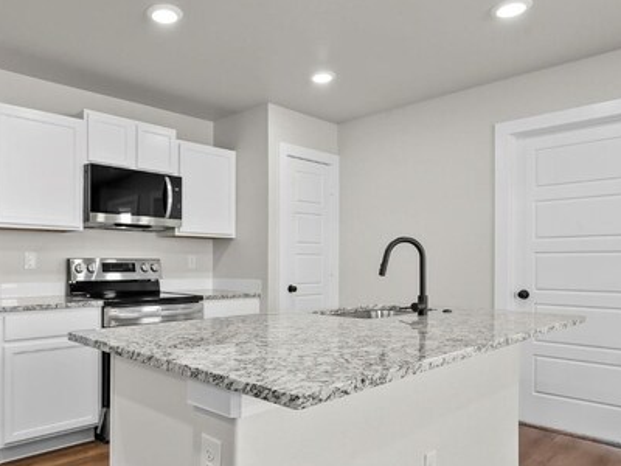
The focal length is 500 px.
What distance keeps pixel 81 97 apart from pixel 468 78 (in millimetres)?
2760

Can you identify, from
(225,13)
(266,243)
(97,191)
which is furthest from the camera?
(266,243)

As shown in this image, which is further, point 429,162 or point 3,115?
point 429,162

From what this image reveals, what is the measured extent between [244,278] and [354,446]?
2.81m

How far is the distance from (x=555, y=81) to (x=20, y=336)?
3.69 metres

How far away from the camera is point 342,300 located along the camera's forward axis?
4719 mm

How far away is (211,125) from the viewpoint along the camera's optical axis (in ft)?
15.0

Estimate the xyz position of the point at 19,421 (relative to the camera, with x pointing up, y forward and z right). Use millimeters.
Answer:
(-1050, 2557, -1618)

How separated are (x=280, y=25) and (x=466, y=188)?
6.36ft

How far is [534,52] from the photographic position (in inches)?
133

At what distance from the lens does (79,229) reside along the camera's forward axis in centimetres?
320

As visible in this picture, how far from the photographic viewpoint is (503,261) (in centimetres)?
377

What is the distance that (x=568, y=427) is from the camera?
11.5 feet

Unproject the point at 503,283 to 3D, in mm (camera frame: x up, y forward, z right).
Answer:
(-366, 3754, 1333)

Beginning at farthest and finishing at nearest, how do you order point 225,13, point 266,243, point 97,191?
point 266,243 > point 97,191 > point 225,13

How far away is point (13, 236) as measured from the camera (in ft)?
10.2

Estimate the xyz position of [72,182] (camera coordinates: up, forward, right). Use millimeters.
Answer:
(334, 3162, -1568)

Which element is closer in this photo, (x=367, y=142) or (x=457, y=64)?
(x=457, y=64)

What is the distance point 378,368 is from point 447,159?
3265 mm

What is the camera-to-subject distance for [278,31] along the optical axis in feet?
9.53

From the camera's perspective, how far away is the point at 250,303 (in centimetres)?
390

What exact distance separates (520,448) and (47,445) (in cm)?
284

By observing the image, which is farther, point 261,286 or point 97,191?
point 261,286
